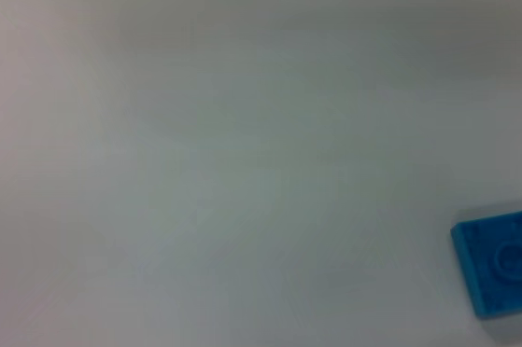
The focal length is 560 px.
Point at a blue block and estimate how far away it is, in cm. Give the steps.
Location: (506, 252)
Edges: (499, 216), (520, 311)
Span in pixels = √((520 - 499)² + (311 - 216)²) = 97 px
Actual span ≈ 3.4 cm
Distance from the camera = focal length × actual span / span in pixels = 560 × 3.4 / 97 = 19.6 cm
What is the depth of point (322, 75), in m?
0.229
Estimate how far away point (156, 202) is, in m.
0.213
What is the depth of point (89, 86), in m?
0.229
